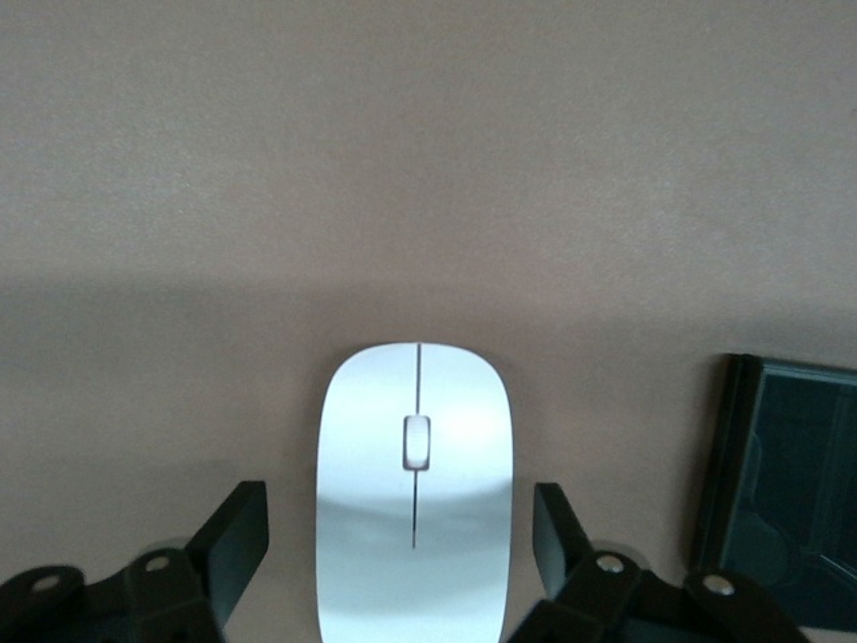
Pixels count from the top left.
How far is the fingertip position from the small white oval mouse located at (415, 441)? 37 mm
